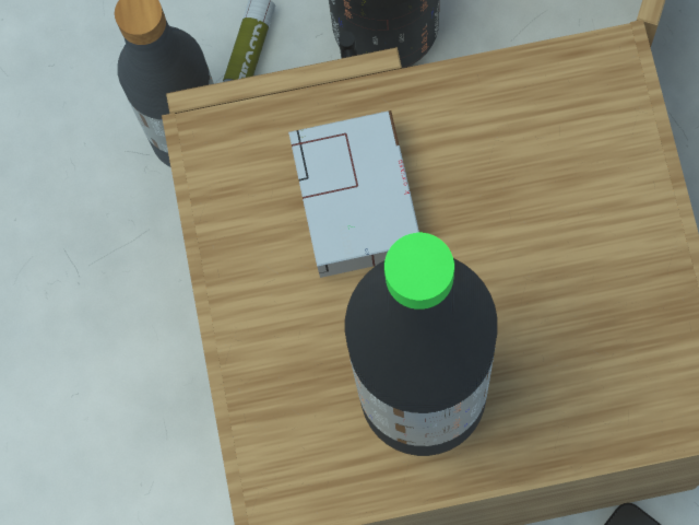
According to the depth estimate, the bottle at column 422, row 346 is 0.793 m from the camera.
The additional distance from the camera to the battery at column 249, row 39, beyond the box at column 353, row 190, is 0.262 m.
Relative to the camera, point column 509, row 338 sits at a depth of 1.024 m.
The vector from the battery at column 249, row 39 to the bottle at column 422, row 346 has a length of 0.544 m.
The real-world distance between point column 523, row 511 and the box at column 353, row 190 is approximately 0.252 m.
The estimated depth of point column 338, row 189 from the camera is 1.023 m.
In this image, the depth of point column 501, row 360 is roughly 1.021 m.
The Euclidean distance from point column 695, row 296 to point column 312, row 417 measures 0.243 m.
